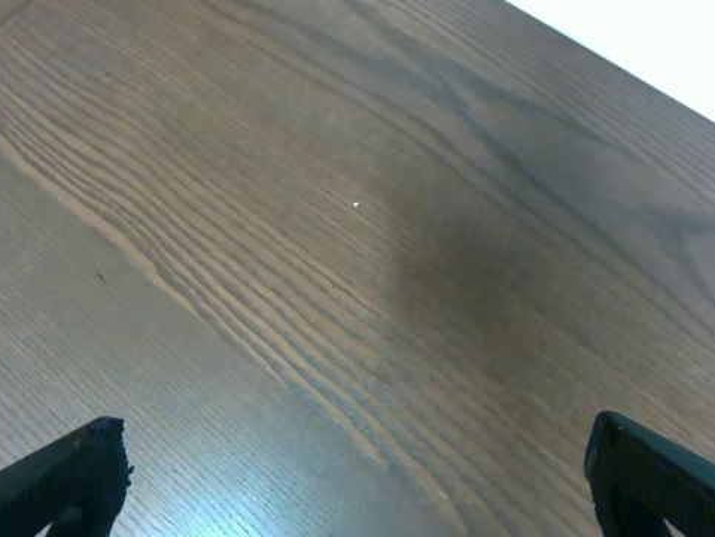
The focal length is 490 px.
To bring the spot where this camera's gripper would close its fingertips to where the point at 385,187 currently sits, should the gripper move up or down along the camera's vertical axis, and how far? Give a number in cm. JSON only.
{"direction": "up", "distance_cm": 9.3}

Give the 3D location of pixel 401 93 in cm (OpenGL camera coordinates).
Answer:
(3.4, 13.6, -37.5)

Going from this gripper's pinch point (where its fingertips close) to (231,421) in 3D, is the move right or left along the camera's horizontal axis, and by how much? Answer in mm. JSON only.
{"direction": "left", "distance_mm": 77}

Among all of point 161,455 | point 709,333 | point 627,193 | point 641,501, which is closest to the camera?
point 641,501

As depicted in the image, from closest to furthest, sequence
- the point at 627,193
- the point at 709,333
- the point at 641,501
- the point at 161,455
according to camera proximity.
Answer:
the point at 641,501 → the point at 161,455 → the point at 709,333 → the point at 627,193

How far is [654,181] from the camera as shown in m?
0.359

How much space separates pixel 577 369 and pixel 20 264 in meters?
0.387

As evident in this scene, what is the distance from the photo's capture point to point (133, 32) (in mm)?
387

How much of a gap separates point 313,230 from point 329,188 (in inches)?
1.34

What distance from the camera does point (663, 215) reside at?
35.1 cm

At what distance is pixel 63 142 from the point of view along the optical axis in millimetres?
358

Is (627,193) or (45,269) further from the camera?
(627,193)

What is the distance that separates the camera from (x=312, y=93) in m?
0.374

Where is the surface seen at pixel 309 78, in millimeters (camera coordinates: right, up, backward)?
(-38, 149, -377)

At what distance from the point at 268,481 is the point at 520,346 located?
183 mm

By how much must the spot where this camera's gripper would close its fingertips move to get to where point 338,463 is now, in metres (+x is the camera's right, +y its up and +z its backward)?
(-0.009, -0.087, -0.205)

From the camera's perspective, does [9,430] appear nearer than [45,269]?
Yes

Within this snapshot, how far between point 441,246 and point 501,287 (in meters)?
0.049

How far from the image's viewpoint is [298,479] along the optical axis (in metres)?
0.297

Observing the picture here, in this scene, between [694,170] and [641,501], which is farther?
[694,170]

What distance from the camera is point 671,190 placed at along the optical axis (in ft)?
1.171

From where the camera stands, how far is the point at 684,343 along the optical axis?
32.6cm

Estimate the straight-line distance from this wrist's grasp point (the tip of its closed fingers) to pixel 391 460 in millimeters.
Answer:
224

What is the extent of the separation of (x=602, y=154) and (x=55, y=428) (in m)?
0.424

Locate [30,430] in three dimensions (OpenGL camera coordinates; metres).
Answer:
(-0.208, -0.103, -0.300)

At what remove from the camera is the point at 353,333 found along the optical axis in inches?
12.71

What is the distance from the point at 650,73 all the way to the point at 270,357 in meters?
0.364
